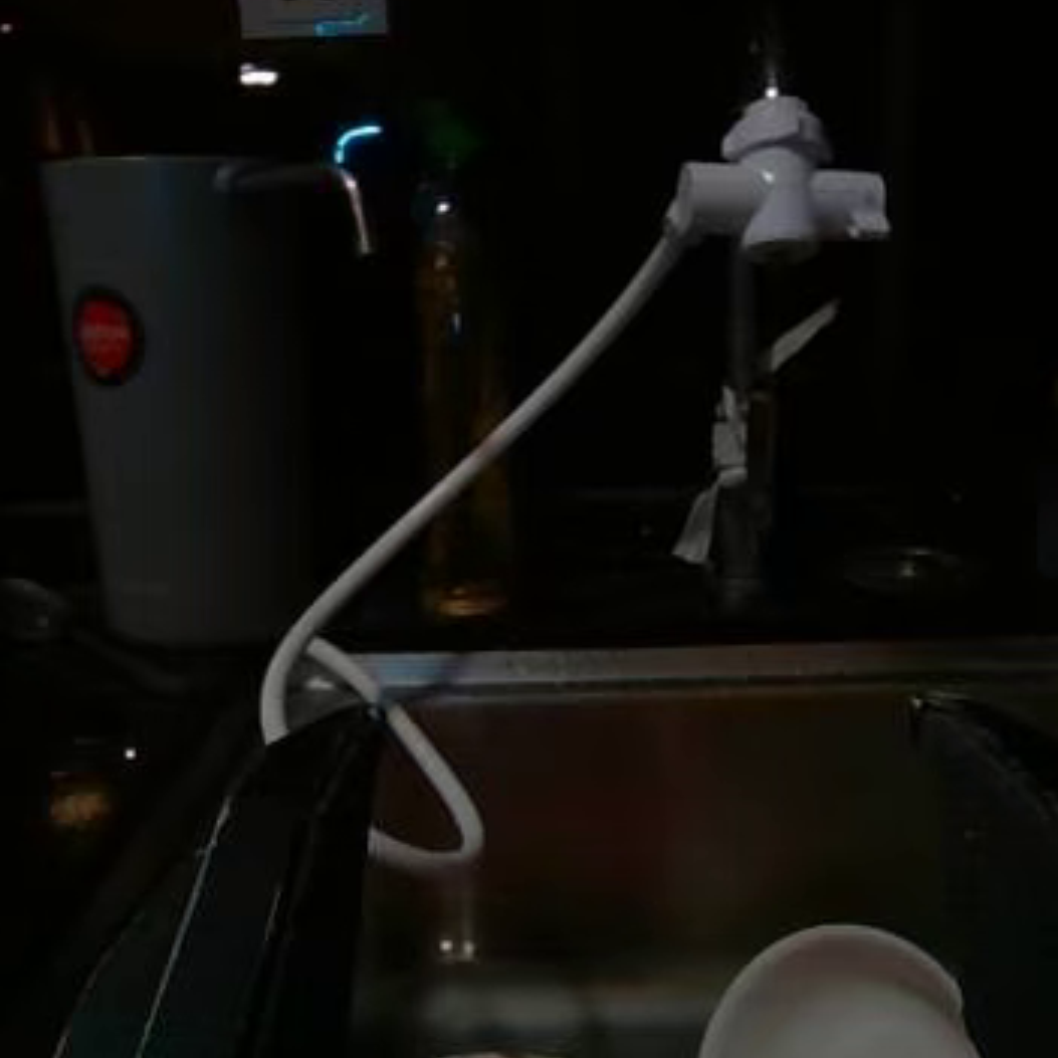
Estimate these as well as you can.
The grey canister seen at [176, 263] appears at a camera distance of 56.6 centimetres.
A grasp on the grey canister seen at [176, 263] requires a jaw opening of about 10.7 centimetres.
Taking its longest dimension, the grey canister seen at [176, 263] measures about 23.3 centimetres.
